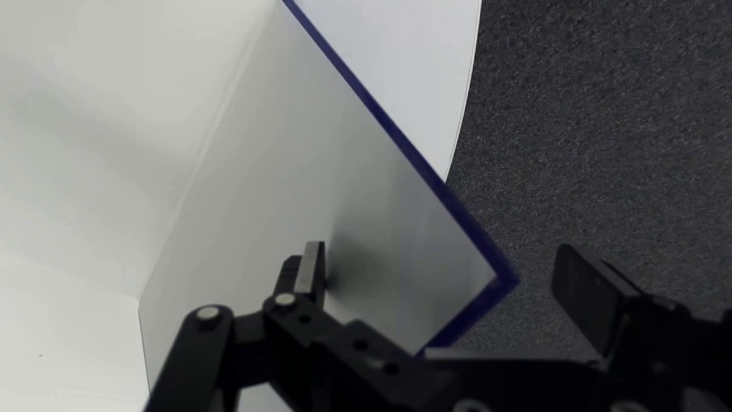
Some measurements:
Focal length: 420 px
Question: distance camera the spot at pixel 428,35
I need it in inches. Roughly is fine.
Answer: 10 in

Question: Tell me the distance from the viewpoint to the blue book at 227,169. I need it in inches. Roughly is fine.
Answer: 9 in

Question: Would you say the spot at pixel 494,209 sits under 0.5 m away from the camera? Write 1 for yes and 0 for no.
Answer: 0

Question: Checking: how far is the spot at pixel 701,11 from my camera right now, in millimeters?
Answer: 957 mm

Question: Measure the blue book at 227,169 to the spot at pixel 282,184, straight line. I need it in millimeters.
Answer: 64 mm

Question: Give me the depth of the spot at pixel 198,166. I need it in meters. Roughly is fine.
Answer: 0.26 m

